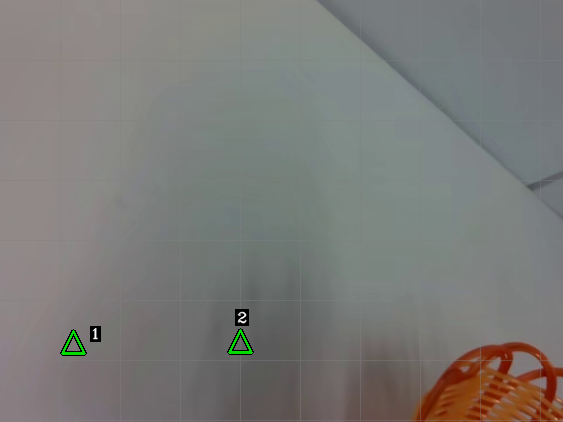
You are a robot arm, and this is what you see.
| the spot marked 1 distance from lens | 16.6 cm. |
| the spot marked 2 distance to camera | 21.3 cm. |
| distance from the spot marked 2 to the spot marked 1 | 6.7 cm. |
